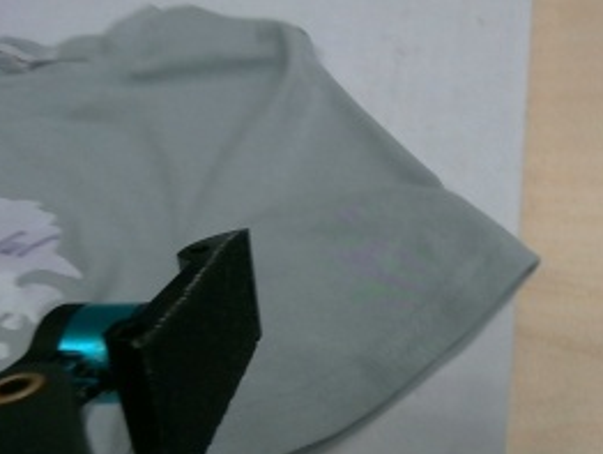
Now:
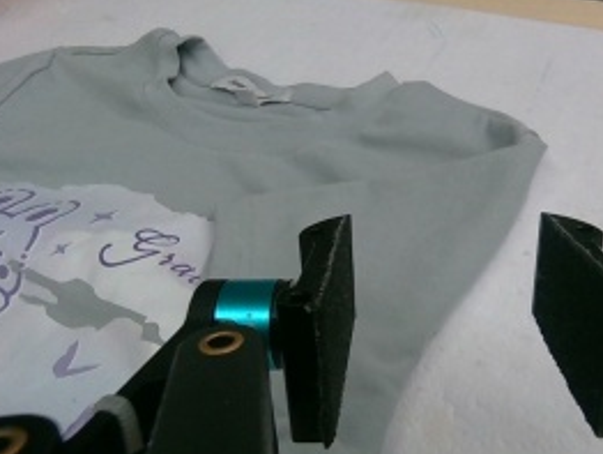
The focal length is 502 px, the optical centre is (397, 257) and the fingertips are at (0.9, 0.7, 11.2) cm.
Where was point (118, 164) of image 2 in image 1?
out of view
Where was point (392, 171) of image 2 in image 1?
[164, 100]
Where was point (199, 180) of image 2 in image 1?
out of view
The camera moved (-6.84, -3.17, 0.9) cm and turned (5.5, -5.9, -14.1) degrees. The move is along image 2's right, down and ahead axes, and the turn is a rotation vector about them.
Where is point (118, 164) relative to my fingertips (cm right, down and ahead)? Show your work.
In image 1: out of view, so can't triangulate
Estimated depth ≈ 28.0 cm
Right of the camera = (x - centre x) * depth / focal length = (118 - 397) * 28.0 / 502 = -15.6 cm
Down from the camera = (y - centre y) * depth / focal length = (164 - 257) * 28.0 / 502 = -5.2 cm
From the fingertips = (right, down, depth) - fingertips = (-15.6, -5.2, 28.0) - (0.9, 0.7, 11.2) = (-16.5, -5.9, 16.8) cm
Between the fingers? no
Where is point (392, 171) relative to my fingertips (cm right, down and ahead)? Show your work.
In image 1: (164, 100)
Lens distortion: small
With the camera's turn undone = (164, 100) rotated by (-5.5, 5.9, 14.1) degrees = (265, 114)
Shift in x = 265 - 392 = -127 px
Pixels from centre = 265 - 397 = -132 px
Depth = (focal length * move right - pixels from centre * move ahead) / shift = (502 * (-6.84) - (-132) * 0.9) / (-127) = (-3433.68 - (-118.8)) / (-127) = -3314.88 / (-127) = 26.1 cm
Right of the camera = (x - centre x) * depth / focal length = (392 - 397) * 26.1 / 502 = -0.3 cm
Down from the camera = (y - centre y) * depth / focal length = (171 - 257) * 26.1 / 502 = -4.5 cm
From the fingertips = (right, down, depth) - fingertips = (-0.3, -4.5, 26.1) - (0.9, 0.7, 11.2) = (-1.2, -5.2, 14.9) cm
Between the fingers? no
